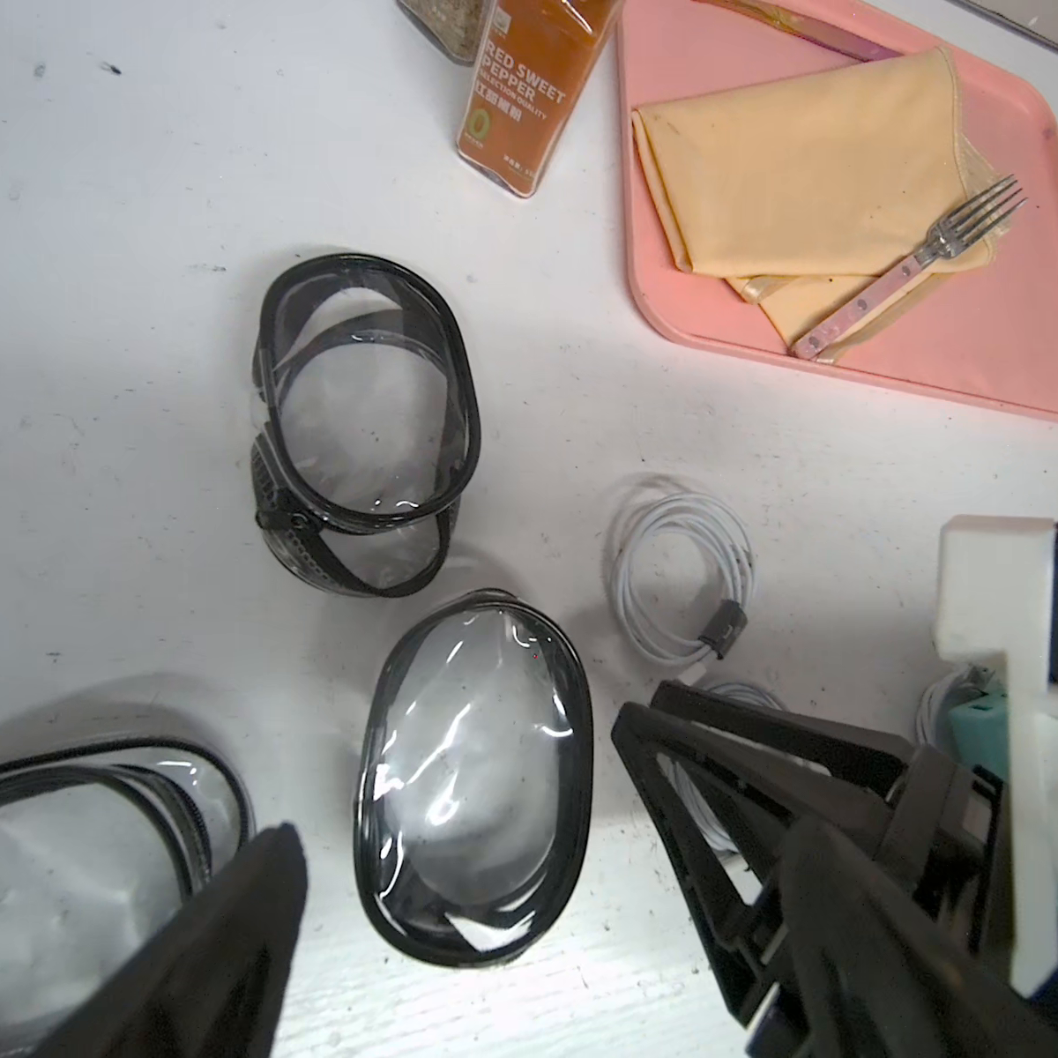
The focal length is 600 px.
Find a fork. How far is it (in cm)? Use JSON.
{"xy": [964, 226], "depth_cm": 38.6}
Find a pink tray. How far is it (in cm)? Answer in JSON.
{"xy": [1006, 339], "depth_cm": 39.5}
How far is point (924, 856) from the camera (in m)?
0.14
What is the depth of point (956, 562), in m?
0.13
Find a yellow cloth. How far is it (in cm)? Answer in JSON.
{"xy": [806, 178], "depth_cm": 34.8}
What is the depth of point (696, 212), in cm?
30.1
